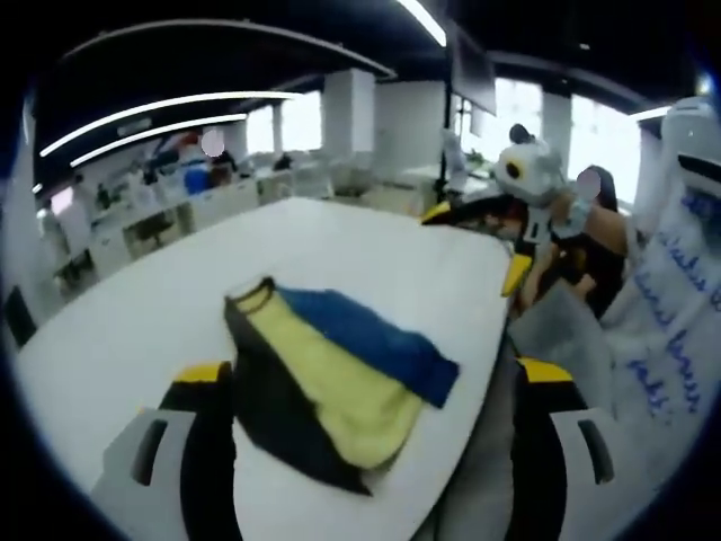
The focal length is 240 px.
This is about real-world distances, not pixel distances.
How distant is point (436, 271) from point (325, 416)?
46.8 cm

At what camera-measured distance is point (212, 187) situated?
1970 millimetres

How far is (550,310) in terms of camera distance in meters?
0.30

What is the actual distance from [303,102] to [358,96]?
201.7 cm

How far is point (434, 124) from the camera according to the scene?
4.11 m

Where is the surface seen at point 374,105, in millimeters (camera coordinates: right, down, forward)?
(63, -3495, 4442)

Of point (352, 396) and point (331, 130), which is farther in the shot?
point (331, 130)

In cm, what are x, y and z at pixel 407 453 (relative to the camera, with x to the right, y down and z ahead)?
(4.4, 23.5, 22.5)

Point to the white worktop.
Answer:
(136, 327)

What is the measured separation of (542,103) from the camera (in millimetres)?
2717

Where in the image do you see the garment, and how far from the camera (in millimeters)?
[339,378], 327 millimeters

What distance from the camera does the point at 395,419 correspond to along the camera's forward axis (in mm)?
269

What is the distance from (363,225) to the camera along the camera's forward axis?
2.942ft

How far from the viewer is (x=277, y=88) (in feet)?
13.70

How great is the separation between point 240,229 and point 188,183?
5.555 feet

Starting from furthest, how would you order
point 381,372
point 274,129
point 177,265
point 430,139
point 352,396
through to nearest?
1. point 274,129
2. point 430,139
3. point 177,265
4. point 381,372
5. point 352,396

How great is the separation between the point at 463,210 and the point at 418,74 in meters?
5.18

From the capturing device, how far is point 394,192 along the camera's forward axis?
4.76 m
